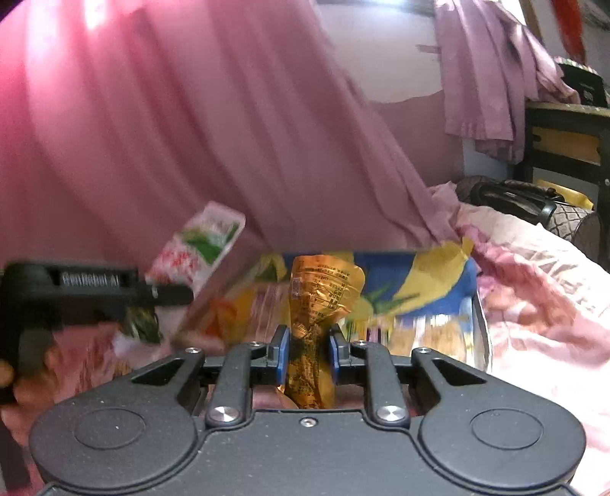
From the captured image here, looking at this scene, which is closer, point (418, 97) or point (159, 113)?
point (159, 113)

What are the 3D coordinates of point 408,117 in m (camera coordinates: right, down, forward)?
(0.227, -0.331, 0.559)

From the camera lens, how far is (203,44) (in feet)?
1.10

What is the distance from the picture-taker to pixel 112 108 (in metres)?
0.35

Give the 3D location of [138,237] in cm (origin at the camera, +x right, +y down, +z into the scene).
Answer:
(-29.0, -4.4, 42.6)

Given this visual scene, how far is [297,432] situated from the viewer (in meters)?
0.05

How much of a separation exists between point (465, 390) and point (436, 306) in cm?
29.5

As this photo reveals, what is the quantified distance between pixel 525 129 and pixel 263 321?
82.5cm

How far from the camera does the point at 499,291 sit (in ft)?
1.02

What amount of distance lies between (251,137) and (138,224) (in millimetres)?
243

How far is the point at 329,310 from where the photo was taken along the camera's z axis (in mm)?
131

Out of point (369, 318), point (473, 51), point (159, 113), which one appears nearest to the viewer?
point (369, 318)

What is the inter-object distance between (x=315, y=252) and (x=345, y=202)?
11.1cm

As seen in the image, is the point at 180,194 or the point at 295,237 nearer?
the point at 180,194

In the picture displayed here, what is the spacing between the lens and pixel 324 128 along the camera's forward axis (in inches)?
18.37

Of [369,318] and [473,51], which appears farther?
[473,51]

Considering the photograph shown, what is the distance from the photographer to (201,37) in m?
0.33

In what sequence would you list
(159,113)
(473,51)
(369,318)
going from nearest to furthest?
(369,318) < (159,113) < (473,51)

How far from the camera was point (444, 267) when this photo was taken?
0.38 m

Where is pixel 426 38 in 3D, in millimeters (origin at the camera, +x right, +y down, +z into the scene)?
(285, -543, 484)

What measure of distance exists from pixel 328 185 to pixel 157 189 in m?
0.31

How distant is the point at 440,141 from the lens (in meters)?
0.59

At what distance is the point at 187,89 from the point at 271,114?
0.520 feet
